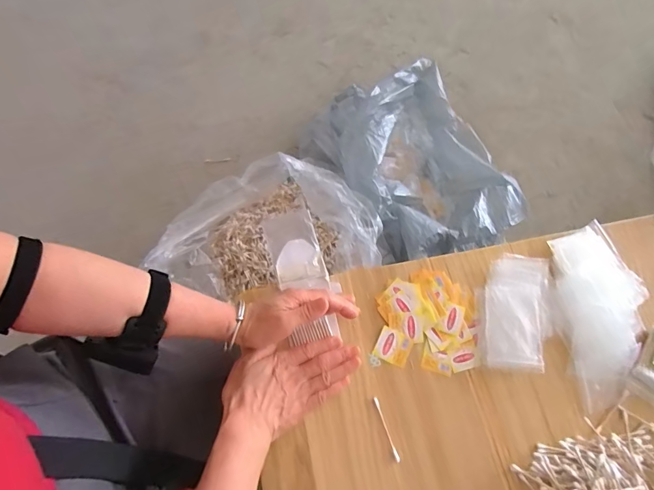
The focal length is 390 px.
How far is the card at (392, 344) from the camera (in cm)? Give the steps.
Edge pixels: (377, 340), (409, 353)
Physical size: about 4.4 cm
Size in the image = sqrt((409 - 377)^2 + (353 - 340)^2) = 35 px
Distance from the camera = focal length * physical size / size in the image = 390 * 4.4 / 35 = 49.0 cm
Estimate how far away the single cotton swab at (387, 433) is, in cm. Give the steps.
Edge pixels: (374, 396), (398, 463)
Physical size: about 8.1 cm
Size in the image = sqrt((398 - 374)^2 + (463 - 396)^2) = 71 px
Distance from the camera = focal length * physical size / size in the image = 390 * 8.1 / 71 = 44.5 cm
